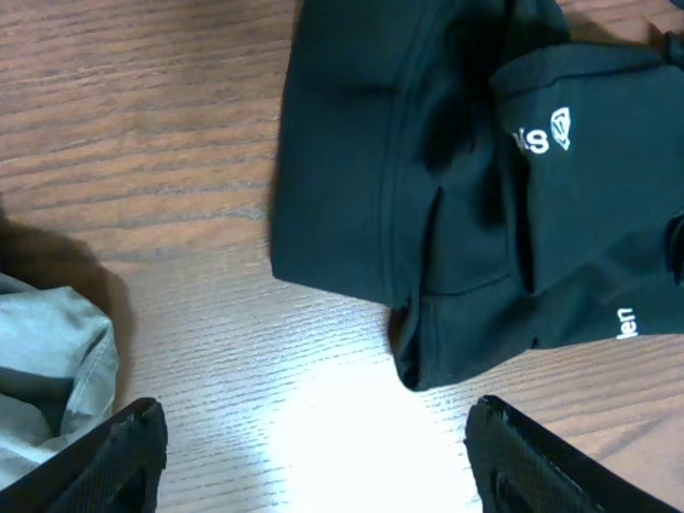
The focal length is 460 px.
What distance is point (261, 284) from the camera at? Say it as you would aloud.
ten inches
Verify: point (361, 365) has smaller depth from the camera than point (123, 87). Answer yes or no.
no
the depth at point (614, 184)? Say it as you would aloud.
nine inches
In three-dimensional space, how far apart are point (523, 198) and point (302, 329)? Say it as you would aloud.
five inches
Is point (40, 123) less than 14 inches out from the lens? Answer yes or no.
yes
